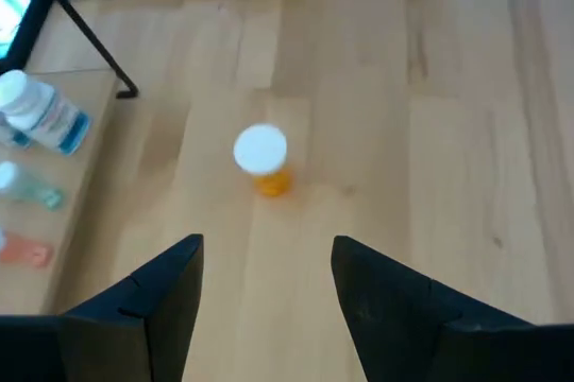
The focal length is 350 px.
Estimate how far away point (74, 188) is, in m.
0.355
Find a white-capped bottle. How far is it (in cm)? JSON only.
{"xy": [14, 184], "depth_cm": 30.4}
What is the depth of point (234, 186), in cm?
35.6
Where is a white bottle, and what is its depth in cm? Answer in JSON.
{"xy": [39, 111], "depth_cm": 32.5}
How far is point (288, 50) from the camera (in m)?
0.401
